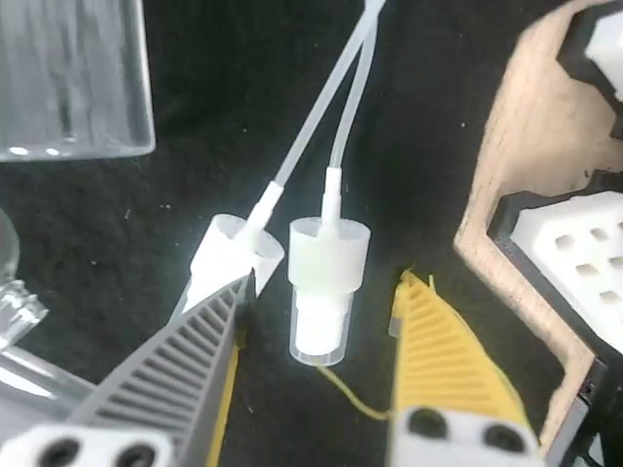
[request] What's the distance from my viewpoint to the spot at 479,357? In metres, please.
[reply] ~0.096m
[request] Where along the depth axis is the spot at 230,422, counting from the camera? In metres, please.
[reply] ~0.164m
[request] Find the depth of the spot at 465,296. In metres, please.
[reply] ~0.152m
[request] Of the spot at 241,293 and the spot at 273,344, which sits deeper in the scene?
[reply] the spot at 273,344
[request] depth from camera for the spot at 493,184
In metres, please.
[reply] ~0.145m
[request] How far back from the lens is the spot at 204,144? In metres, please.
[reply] ~0.146m
